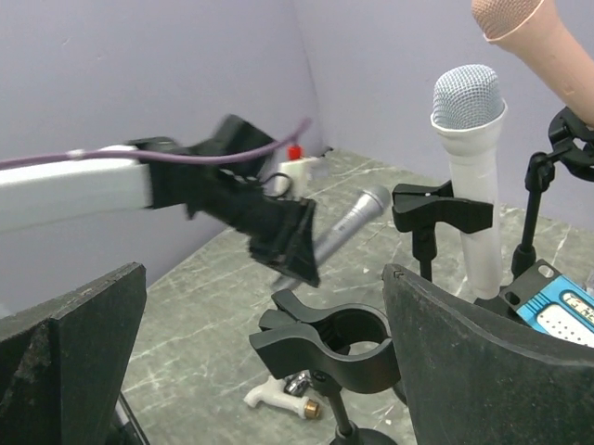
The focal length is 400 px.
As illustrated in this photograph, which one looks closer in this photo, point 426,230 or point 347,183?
point 426,230

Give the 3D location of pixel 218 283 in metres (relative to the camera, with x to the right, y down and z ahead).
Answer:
(-0.154, 0.118, 0.777)

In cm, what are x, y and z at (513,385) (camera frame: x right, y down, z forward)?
(3.5, 2.6, 6.6)

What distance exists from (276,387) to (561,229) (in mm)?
526

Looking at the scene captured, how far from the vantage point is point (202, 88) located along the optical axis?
78.4 cm

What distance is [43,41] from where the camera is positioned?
1.910ft

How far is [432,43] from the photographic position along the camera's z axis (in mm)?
681

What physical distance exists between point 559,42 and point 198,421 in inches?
24.11

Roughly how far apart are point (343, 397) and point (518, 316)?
0.31m

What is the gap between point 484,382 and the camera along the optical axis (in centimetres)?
7.6

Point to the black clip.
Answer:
[331,338]

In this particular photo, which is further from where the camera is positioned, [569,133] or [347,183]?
[347,183]

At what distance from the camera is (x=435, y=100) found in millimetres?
288

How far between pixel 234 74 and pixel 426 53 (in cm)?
37.2

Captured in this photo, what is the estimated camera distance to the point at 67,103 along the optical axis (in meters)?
0.63

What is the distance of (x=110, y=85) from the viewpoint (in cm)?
66.8

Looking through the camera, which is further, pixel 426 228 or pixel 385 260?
pixel 385 260

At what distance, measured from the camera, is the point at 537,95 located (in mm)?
604
